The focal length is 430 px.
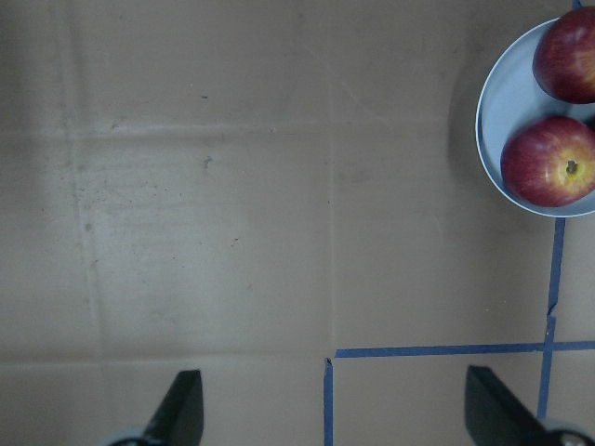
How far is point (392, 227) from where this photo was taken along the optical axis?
43.5cm

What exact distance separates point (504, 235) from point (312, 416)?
11.14 inches

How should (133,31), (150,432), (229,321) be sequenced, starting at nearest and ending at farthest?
(150,432) < (133,31) < (229,321)

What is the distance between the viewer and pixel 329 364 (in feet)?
1.520

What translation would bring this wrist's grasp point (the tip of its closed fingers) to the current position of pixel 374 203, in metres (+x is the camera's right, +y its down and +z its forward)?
(0.060, -0.076, 0.270)

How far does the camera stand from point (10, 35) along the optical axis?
0.396 meters

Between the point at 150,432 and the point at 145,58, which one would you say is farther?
the point at 145,58

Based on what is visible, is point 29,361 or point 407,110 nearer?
point 407,110

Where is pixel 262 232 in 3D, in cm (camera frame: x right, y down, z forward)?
(-4.1, 1.3, 43.5)

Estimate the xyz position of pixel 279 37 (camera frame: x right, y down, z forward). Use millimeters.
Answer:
(-22, -170, 399)

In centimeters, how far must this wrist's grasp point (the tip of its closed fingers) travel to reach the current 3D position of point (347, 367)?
32.2

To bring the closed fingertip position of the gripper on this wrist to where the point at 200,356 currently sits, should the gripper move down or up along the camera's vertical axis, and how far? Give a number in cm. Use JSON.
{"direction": "down", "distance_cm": 8.6}

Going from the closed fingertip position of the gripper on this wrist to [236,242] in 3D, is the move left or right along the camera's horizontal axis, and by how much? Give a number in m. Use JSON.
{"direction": "left", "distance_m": 0.078}

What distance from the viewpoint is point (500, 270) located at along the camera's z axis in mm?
444

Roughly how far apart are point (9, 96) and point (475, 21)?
0.444 meters

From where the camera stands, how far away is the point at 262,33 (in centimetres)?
39.8

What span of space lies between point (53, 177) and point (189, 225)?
0.140 meters

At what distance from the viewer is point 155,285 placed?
1.458 ft

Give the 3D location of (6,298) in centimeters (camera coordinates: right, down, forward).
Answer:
(-31.0, 8.2, 44.6)

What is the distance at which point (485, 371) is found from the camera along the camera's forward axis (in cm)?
13.9

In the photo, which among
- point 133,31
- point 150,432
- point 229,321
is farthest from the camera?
point 229,321

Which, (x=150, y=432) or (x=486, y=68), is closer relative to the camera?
(x=150, y=432)

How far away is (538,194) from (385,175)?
136 millimetres

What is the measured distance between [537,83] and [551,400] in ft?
1.118

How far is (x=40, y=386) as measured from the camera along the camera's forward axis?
466mm

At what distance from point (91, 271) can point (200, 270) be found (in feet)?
0.366

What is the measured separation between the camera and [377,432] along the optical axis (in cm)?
48.0
